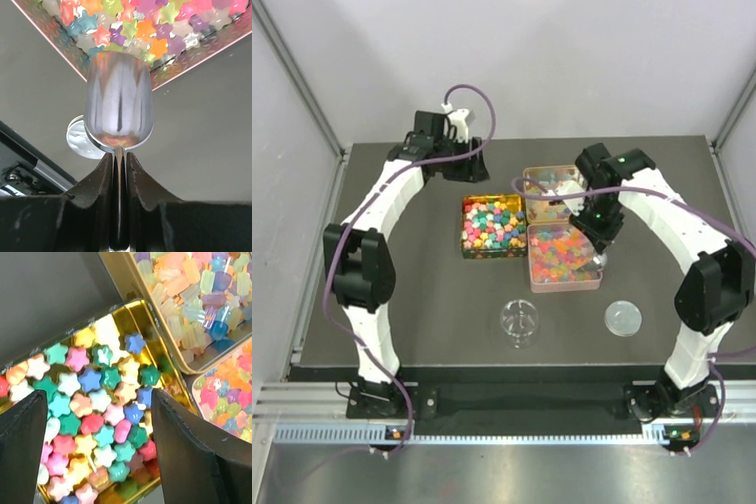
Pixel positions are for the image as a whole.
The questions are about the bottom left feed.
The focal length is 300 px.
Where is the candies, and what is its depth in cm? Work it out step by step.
Location: (84, 419)
Edge pixels: (54, 344), (137, 490)
Span in pixels = sqrt((137 - 54)**2 + (490 - 344)**2) = 168 px
Actual span ~ 17.0 cm
Depth = focal length * actual span / span in pixels = 300 * 17.0 / 168 = 30.4 cm
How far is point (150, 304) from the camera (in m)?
0.28
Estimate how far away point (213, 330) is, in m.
0.35
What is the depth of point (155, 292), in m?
0.32
